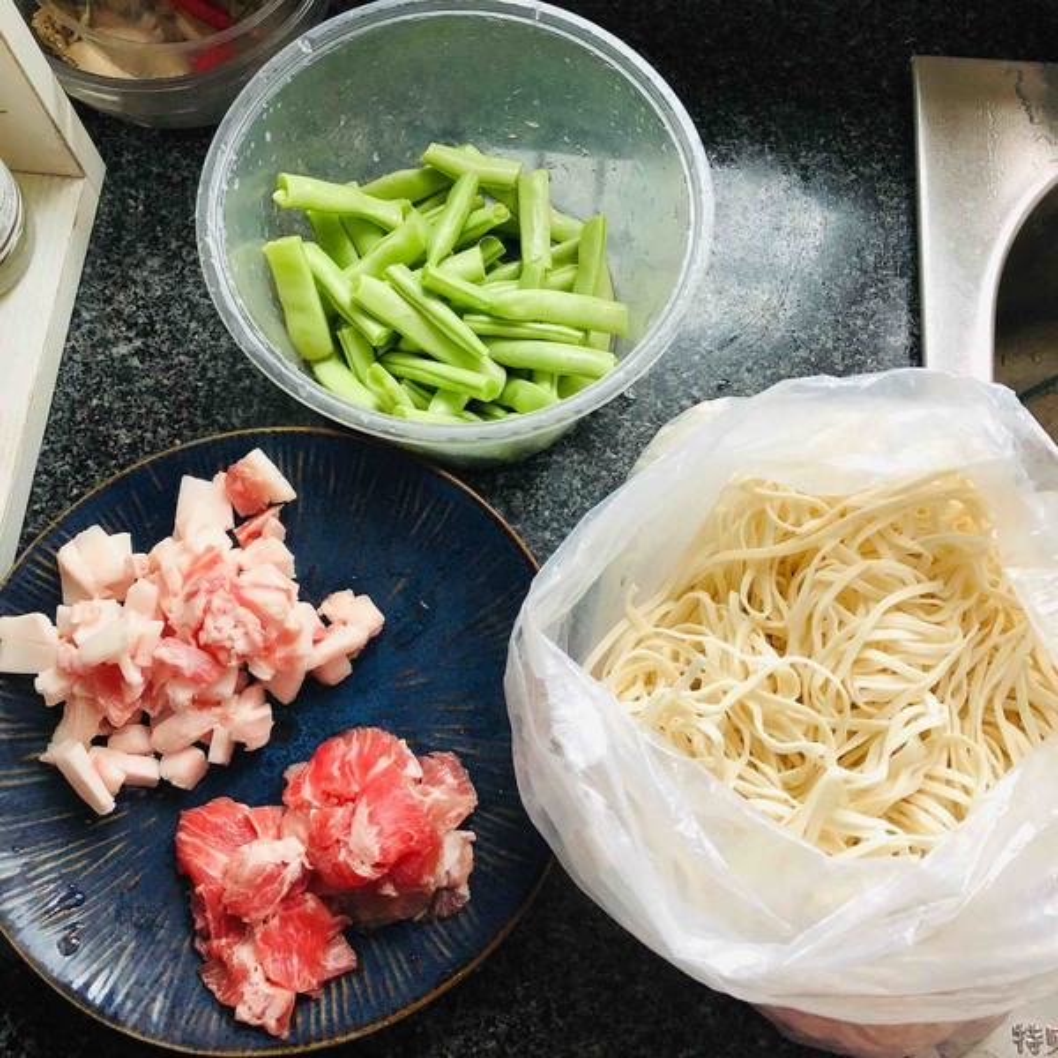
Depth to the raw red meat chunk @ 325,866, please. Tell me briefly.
0.703 metres, roughly.

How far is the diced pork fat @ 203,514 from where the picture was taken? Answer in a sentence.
The diced pork fat @ 203,514 sits about 0.739 metres away.

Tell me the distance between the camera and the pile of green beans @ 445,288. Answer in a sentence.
It's roughly 0.755 metres from the lens.

